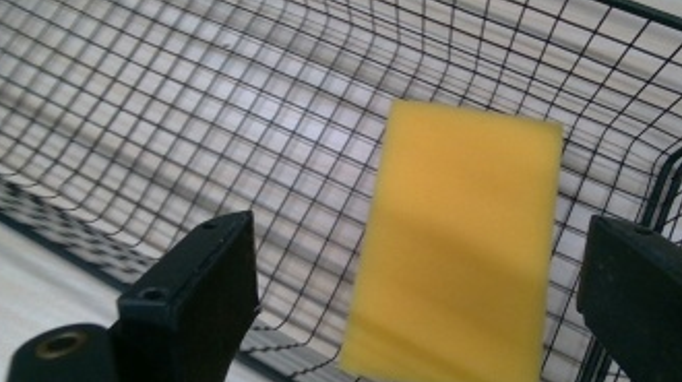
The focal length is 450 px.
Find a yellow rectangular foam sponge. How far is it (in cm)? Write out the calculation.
Location: (445, 323)
Endpoints: (366, 235), (549, 267)
Span in pixels = √((549 - 366)² + (267 - 235)²) = 186 px
True span ≈ 6.6 cm
Depth = focal length · true span / span in pixels = 450 · 6.6 / 186 = 16.0 cm
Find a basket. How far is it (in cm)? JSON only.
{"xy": [168, 89], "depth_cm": 22.9}
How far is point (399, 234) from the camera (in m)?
0.165
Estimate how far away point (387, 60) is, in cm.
22.2
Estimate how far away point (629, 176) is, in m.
0.198
